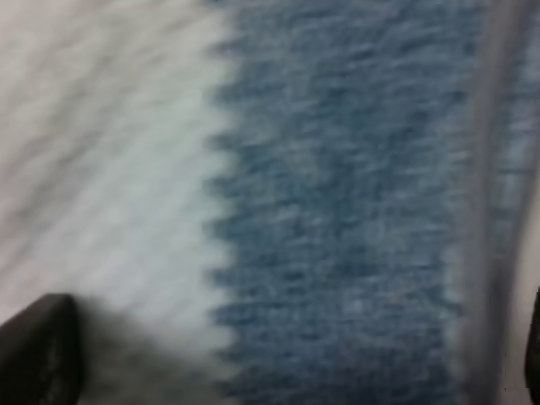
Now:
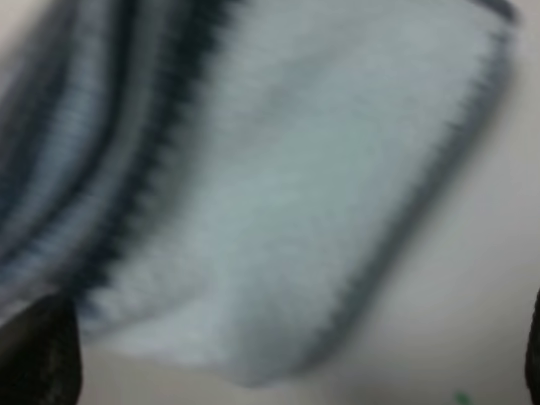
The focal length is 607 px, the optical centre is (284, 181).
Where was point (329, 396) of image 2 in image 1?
out of view
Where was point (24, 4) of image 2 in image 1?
out of view
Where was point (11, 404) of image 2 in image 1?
on the gripper
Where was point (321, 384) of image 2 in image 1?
out of view
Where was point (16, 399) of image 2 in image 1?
on the gripper
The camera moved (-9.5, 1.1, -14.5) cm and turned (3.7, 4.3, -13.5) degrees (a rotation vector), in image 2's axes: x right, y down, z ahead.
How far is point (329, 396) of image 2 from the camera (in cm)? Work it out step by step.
Same point in image 1: out of view, so can't triangulate
Depth by eye ≈ 29.2 cm
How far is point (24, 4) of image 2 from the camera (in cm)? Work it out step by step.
Same point in image 1: out of view, so can't triangulate
Depth by eye ≈ 24.6 cm
